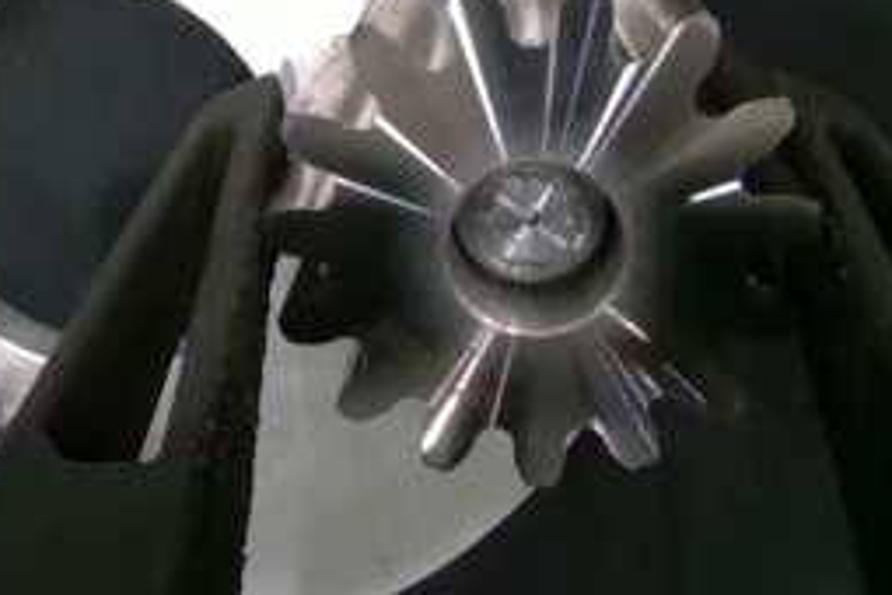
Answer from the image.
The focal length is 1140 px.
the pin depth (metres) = 0.099
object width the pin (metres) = 0.013
